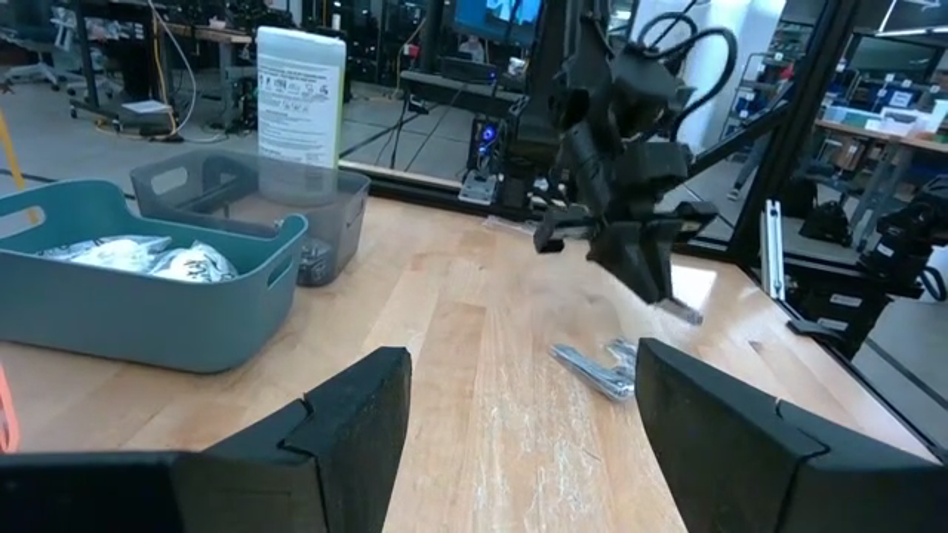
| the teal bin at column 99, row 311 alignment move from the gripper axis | left: 245 mm, down: 68 mm |
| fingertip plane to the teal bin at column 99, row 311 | 171 mm |
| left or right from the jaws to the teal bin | left |
